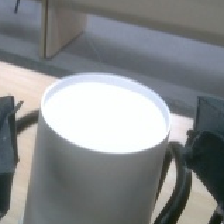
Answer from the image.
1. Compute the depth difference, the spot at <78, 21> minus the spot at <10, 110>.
That's about 1.849 m.
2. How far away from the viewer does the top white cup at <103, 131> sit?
The depth is 0.095 m.
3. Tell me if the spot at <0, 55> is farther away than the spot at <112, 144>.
yes
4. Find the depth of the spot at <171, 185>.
Approximately 0.309 m.
